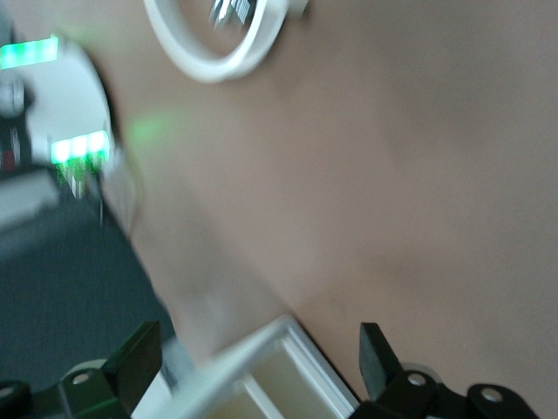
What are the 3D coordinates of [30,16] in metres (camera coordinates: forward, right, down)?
(0.549, -0.410, -0.321)

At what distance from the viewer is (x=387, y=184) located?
10.00 inches

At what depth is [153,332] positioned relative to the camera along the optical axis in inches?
5.67

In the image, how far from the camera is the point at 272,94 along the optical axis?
290mm

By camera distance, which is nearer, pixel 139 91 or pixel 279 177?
pixel 279 177

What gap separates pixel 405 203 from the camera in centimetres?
25.1

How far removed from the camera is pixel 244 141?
33.7 cm

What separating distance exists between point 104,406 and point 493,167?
0.732ft

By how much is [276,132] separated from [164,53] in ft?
0.550

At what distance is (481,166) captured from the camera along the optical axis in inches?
8.14

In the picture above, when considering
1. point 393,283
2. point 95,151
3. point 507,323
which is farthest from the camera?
point 95,151

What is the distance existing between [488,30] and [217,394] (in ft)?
1.187

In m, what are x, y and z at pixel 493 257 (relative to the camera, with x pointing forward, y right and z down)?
(0.225, 0.142, 0.030)

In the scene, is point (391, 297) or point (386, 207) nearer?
point (386, 207)

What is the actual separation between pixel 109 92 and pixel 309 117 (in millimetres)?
351

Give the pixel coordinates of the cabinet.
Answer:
(262,375)

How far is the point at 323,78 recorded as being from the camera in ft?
0.829

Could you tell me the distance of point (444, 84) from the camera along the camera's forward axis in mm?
201
